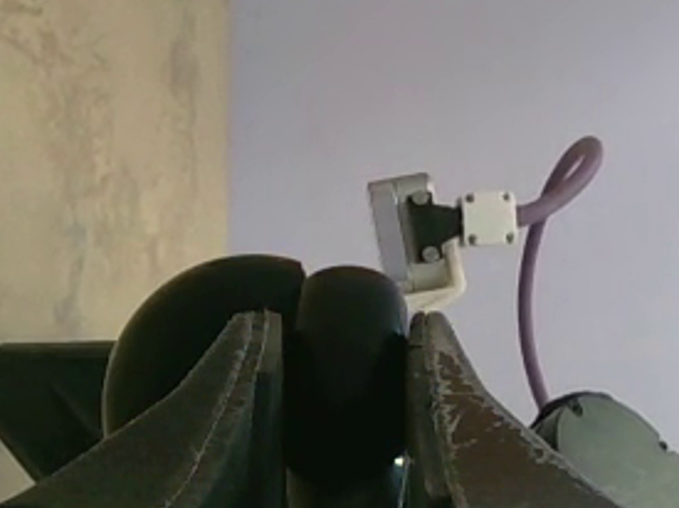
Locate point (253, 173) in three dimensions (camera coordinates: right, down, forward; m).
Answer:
(-0.073, -0.070, 0.829)

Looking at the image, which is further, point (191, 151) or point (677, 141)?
point (677, 141)

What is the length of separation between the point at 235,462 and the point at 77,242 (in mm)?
387

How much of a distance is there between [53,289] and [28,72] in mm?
95

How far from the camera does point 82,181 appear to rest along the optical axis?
469 millimetres

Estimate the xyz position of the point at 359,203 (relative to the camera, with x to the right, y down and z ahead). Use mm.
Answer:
(18, -44, 822)

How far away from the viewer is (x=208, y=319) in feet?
0.528

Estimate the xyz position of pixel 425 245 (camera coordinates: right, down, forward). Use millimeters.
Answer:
(30, -3, 329)

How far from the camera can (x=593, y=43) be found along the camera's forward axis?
810mm

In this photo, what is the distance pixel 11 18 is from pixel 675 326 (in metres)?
0.611

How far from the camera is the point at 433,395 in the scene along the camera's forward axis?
0.107 m

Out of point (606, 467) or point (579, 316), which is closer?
point (606, 467)

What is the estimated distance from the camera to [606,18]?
2.658 ft

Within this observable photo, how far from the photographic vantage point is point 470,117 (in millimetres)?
817

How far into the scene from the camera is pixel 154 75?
1.921ft

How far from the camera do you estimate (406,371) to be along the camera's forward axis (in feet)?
0.432

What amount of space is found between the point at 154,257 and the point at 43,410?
0.880ft

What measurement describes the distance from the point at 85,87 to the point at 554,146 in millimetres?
462

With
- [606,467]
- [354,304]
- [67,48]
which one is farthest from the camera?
[67,48]

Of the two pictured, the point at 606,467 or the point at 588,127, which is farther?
the point at 588,127

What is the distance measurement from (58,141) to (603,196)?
1.681ft

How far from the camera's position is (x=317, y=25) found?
82.8 cm

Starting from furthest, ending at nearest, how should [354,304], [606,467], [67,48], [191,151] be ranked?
[191,151] > [67,48] > [606,467] > [354,304]
